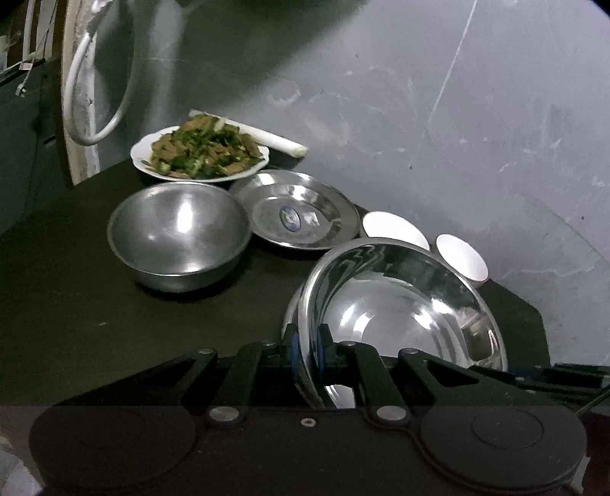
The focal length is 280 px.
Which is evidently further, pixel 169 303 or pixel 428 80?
pixel 428 80

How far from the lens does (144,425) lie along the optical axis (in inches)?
1.84

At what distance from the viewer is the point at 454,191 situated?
0.344 meters

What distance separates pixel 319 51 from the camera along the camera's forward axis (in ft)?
1.010

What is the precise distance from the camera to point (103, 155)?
20.36 inches

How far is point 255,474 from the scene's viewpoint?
0.039 m

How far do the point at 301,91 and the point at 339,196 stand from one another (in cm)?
16.4

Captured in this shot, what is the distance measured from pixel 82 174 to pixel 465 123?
77.2 centimetres

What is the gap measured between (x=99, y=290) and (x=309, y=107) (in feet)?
1.141

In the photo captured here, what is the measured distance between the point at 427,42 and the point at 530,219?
0.891ft

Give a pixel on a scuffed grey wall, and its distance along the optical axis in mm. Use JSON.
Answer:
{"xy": [419, 95], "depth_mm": 294}

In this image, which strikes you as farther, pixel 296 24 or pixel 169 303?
pixel 296 24

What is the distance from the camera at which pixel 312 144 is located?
0.396 metres

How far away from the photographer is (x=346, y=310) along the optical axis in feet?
0.631

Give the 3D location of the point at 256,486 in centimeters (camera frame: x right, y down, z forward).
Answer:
(-0.9, 3.8, 3.6)

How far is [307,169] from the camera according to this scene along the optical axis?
0.422 m

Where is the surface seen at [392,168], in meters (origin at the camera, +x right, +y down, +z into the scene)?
(0.115, -0.127, 0.367)

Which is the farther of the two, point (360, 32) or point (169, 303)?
point (360, 32)

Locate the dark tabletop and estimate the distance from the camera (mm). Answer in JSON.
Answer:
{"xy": [76, 305], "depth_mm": 185}
